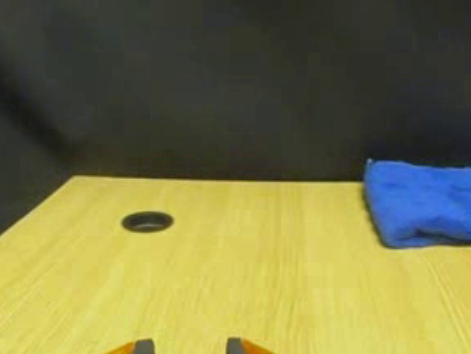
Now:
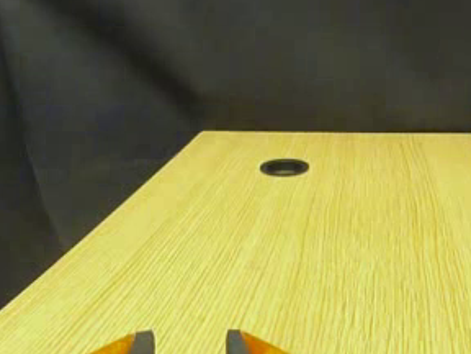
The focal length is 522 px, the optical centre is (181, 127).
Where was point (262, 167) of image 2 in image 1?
[124, 221]
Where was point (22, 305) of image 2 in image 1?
out of view
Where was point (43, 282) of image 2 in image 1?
out of view
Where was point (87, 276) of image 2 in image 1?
out of view
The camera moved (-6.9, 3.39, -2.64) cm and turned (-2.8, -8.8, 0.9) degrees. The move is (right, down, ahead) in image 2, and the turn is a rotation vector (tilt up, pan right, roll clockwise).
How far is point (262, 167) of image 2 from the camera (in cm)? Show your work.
Same point in image 1: (124, 221)
Lens distortion: too large to triangulate
Depth: about 61.2 cm
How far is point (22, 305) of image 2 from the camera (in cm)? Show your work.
Same point in image 1: out of view, so can't triangulate
Depth: about 33.6 cm
